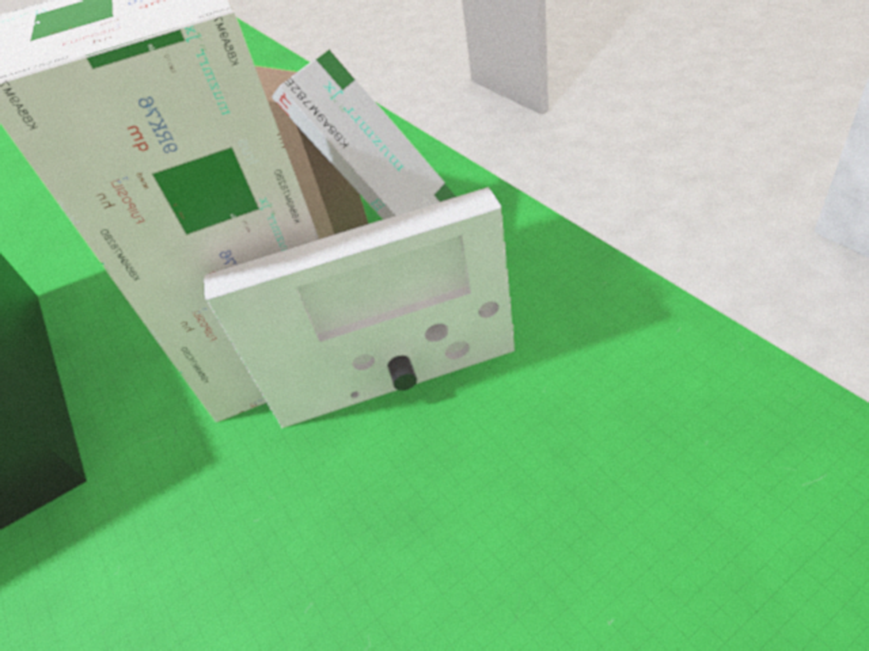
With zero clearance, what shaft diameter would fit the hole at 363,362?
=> 1.4 cm
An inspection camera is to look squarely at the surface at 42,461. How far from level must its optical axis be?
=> 0°
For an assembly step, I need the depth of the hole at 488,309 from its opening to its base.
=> 0.7 cm
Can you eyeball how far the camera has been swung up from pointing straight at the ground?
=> 44°
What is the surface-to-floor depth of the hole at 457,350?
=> 0.6 cm
